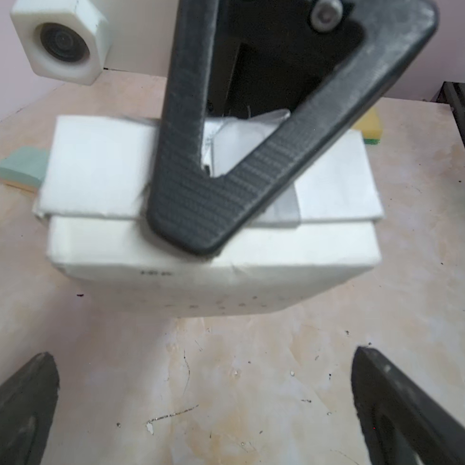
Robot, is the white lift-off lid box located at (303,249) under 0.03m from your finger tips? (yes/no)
No.
